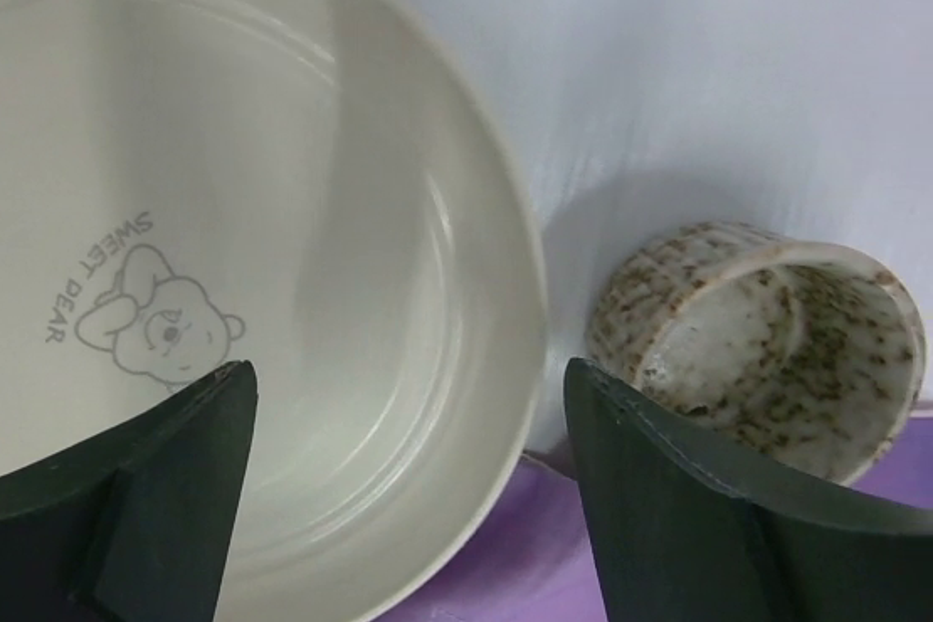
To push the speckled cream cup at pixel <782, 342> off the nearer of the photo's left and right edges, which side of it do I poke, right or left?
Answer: left
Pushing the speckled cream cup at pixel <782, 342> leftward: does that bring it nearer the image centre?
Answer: yes
